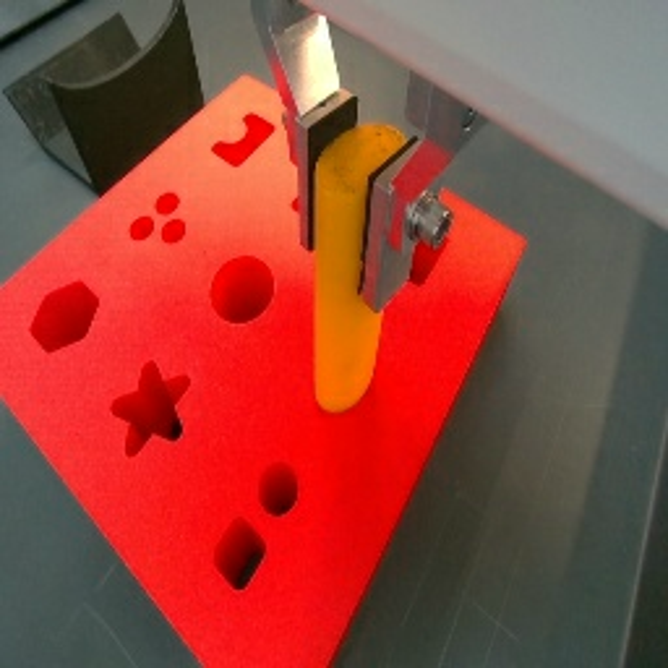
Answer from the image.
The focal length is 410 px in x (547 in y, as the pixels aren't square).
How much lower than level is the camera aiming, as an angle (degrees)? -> About 55 degrees
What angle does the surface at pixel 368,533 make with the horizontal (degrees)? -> About 0 degrees
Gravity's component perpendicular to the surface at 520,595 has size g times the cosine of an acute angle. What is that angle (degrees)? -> About 0 degrees
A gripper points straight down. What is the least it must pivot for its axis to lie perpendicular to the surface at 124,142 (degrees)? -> About 89 degrees
